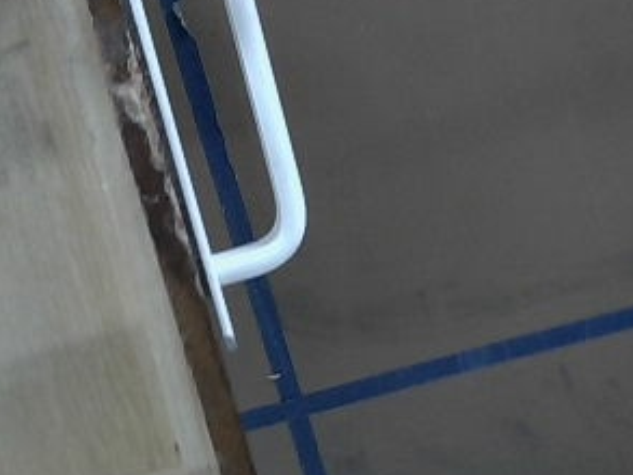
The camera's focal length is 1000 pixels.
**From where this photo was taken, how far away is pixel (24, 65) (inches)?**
12.0 in

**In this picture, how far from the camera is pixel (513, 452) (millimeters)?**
466 mm

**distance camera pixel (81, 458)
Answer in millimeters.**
332 mm

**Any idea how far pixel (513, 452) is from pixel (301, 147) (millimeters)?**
167 mm

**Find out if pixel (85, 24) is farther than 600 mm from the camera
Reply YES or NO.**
NO

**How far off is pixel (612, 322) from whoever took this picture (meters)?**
0.456 m

